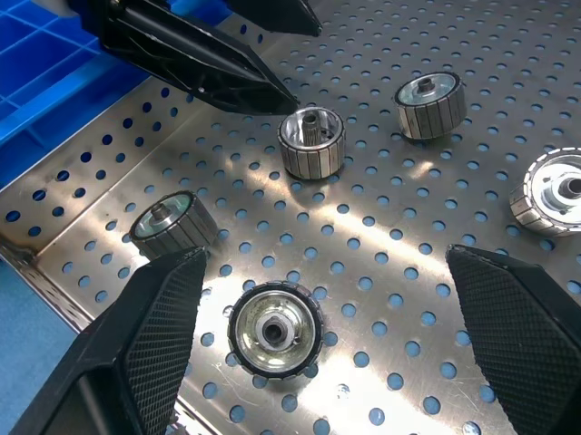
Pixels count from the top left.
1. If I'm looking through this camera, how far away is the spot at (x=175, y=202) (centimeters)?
That's 18.3 cm.
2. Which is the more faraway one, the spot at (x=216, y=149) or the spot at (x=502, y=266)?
The spot at (x=216, y=149) is deeper.
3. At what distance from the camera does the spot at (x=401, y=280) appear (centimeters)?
The camera is 17.7 cm from the spot at (x=401, y=280).
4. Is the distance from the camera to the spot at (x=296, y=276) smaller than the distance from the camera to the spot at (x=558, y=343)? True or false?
False.
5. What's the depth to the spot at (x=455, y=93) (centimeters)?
Maybe 19.9 cm.
